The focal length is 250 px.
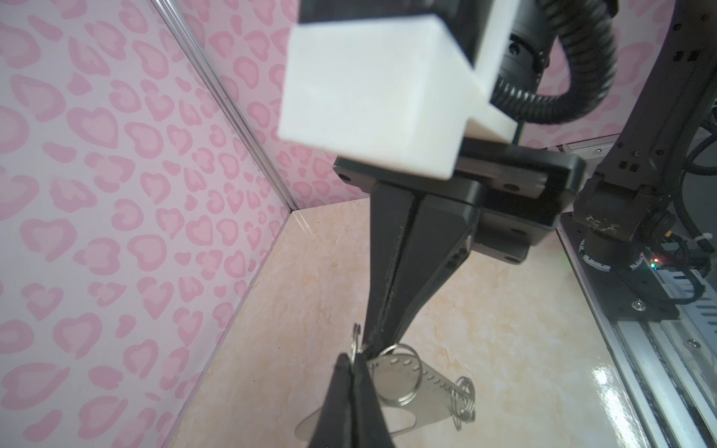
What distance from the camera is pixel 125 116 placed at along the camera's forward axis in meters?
0.510

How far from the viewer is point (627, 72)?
1.647 feet

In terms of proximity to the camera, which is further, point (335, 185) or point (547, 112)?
point (335, 185)

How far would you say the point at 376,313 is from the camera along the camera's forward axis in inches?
4.54

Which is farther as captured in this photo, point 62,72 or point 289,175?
point 289,175

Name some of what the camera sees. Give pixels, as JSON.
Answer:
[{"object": "small split ring", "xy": [354, 341]}]

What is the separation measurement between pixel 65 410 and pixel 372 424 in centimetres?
59.8

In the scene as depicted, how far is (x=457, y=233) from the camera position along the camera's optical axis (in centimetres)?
9.7

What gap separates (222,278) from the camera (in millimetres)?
660

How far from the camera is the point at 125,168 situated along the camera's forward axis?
1.640ft

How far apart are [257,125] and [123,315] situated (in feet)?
1.804

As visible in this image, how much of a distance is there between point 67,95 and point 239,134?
1.203 ft

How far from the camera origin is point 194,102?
25.54 inches

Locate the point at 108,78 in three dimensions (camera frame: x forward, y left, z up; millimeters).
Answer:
(491, 470, 267)

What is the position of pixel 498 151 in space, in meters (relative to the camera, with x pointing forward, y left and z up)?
(0.098, -0.059, 0.026)

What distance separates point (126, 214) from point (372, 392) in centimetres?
61.2

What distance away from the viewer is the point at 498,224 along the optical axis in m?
0.118

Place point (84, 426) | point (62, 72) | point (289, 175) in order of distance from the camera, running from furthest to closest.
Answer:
point (289, 175)
point (62, 72)
point (84, 426)
